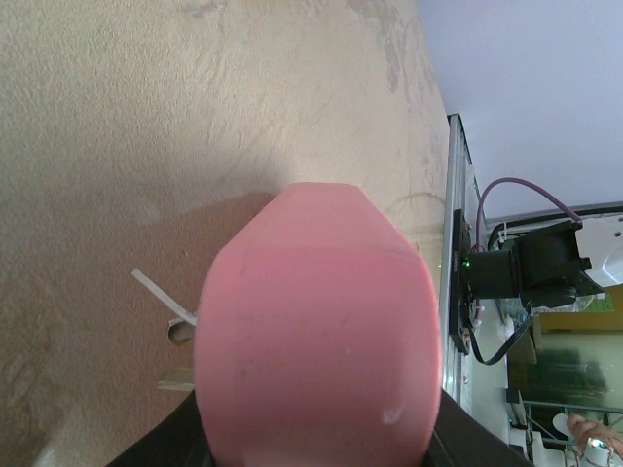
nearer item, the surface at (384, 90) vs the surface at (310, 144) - the surface at (310, 144)
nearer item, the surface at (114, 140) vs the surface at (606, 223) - the surface at (114, 140)
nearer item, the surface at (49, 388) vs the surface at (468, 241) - the surface at (49, 388)
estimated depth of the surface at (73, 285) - 9.2 centimetres
